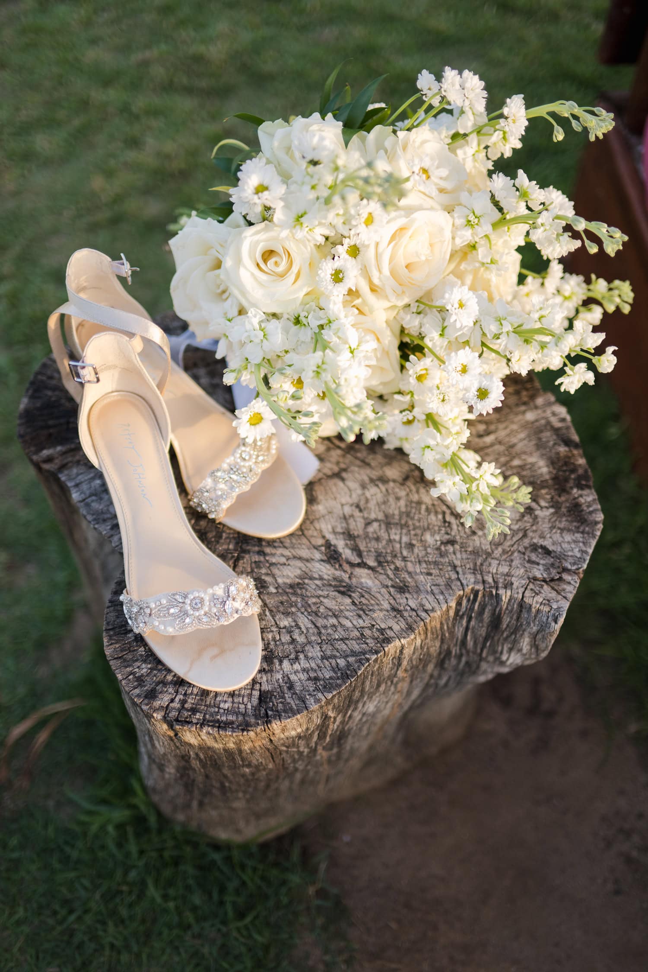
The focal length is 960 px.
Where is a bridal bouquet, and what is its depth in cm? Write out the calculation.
Position in the image: (395, 277)
Edges: (185, 215), (613, 347)
Span in the image = √((613 − 185)² + (347 − 215)²) = 448 px
True span ≈ 28.6 cm
Distance = focal length × true span / span in the image = 960 × 28.6 / 448 = 61.3 cm
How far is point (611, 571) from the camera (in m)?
0.99
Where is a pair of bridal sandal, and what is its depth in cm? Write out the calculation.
Position in the image: (145, 479)
Edges: (87, 250), (242, 681)
Span in the image = √((242 − 87)² + (681 − 250)²) = 458 px
True span ≈ 32.7 cm
Distance = focal length × true span / span in the image = 960 × 32.7 / 458 = 68.5 cm
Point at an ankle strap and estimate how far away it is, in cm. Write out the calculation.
Position in the image: (104, 320)
Edges: (67, 269), (160, 392)
Span in the image = √((160 − 67)² + (392 − 269)²) = 154 px
True span ≈ 10.4 cm
Distance = focal length × true span / span in the image = 960 × 10.4 / 154 = 64.8 cm
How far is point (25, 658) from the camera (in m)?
0.94
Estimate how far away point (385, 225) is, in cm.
58.8
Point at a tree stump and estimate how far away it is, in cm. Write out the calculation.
Position in the image: (334, 611)
Edges: (120, 679), (596, 529)
Span in the image = √((596 − 120)² + (679 − 529)²) = 499 px
True span ≈ 35.3 cm
Distance = focal length × true span / span in the image = 960 × 35.3 / 499 = 67.9 cm
